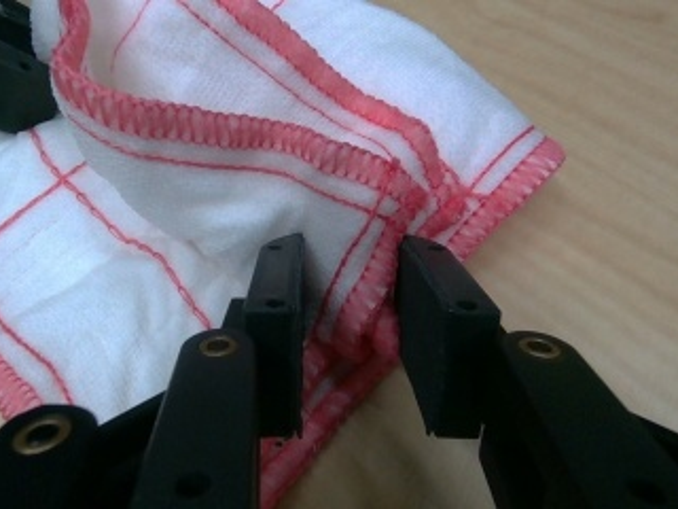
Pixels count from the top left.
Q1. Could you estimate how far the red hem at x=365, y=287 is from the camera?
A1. Approximately 95 mm.

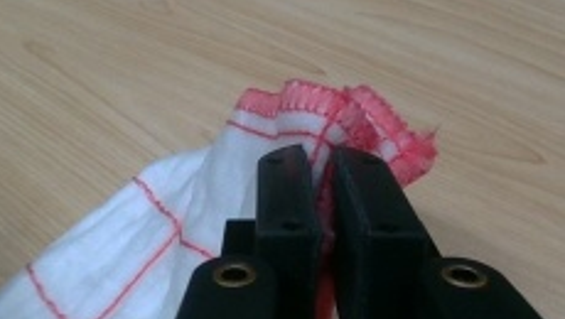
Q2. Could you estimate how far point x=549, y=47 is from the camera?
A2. Approximately 253 mm.

